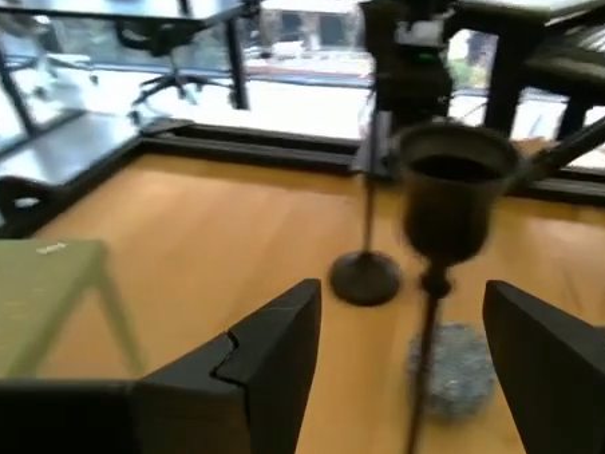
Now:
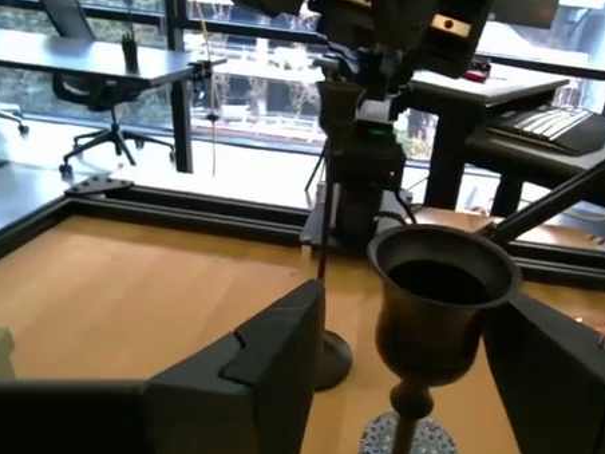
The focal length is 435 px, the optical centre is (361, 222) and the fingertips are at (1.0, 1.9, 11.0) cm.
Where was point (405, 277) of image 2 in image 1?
[425, 171]
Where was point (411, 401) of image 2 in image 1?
[435, 280]
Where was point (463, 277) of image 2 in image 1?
[478, 168]
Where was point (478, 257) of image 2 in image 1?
[489, 150]
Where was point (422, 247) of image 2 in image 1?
[442, 144]
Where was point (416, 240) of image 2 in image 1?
[437, 138]
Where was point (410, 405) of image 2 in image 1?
[434, 284]
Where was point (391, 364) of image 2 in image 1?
[419, 248]
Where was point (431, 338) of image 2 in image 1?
[448, 215]
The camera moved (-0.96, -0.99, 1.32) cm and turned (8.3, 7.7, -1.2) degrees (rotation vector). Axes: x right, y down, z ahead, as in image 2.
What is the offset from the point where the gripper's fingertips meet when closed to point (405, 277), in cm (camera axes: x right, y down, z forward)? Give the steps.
In image 1: (425, 171)
Lens distortion: small
Corrected for the turn = (425, 171) rotated by (-8.3, -7.7, 1.2) degrees = (366, 235)
Shift in y = 235 - 277 = -42 px
Pixels from centre = 235 - 222 = 13 px
Depth = (focal length × move down - pixels from centre × move ahead) / shift = (435 × (-0.99) - 13 × 1.32) / (-42) = (-430.65 - 17.16) / (-42) = -447.81 / (-42) = 10.7 cm
Right of the camera = (x - centre x) × depth / focal length = (405 - 361) × 10.7 / 435 = 1.1 cm
Down from the camera = (y - centre y) × depth / focal length = (277 - 222) × 10.7 / 435 = 1.4 cm
From the fingertips = (right, down, depth) - fingertips = (1.1, 1.4, 10.7) - (1.0, 1.9, 11.0) = (0.1, -0.5, -0.3) cm
Between the fingers? yes
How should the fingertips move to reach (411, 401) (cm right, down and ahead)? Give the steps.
In image 1: (435, 280)
Lens distortion: small
Corrected for the turn = (435, 280) rotated by (-8.3, -7.7, 1.2) degrees = (375, 346)
Shift in y = 346 - 401 = -55 px
Pixels from centre = 346 - 222 = 124 px
Depth = (focal length × move down - pixels from centre × move ahead) / shift = (435 × (-0.99) - 124 × 1.32) / (-55) = (-430.65 - 163.68) / (-55) = -594.33 / (-55) = 10.8 cm
Right of the camera = (x - centre x) × depth / focal length = (411 - 361) × 10.8 / 435 = 1.2 cm
Down from the camera = (y - centre y) × depth / focal length = (401 - 222) × 10.8 / 435 = 4.4 cm
From the fingertips = (right, down, depth) - fingertips = (1.2, 4.4, 10.8) - (1.0, 1.9, 11.0) = (0.2, 2.5, -0.2) cm
Between the fingers? no
